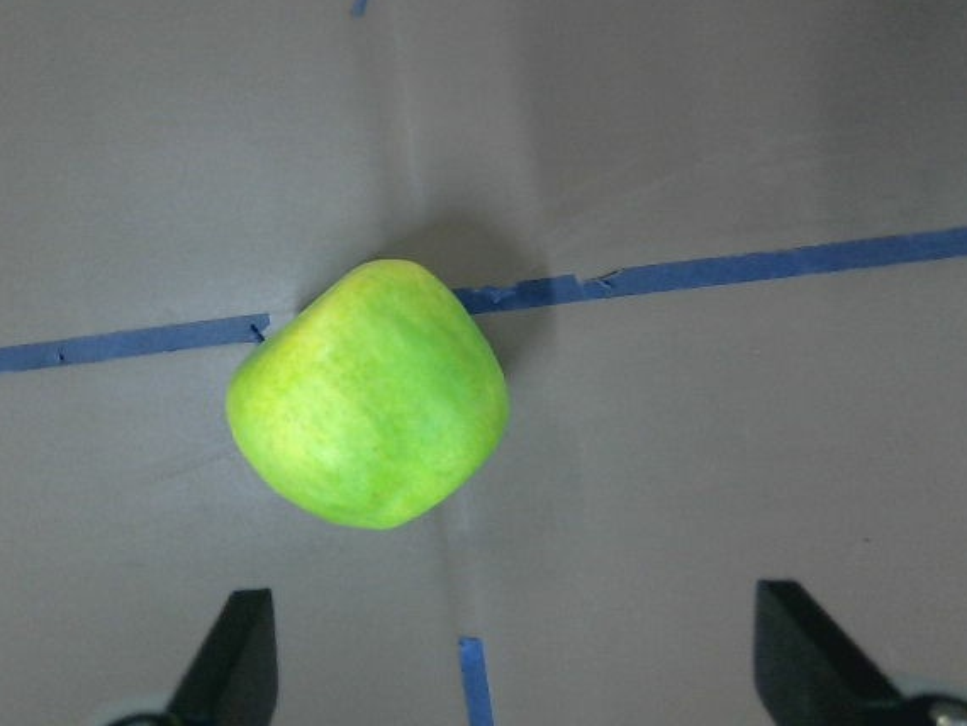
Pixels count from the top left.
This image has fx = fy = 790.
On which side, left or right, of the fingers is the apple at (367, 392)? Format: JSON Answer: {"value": "left"}
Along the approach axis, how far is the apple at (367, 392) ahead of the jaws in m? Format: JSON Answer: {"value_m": 0.06}
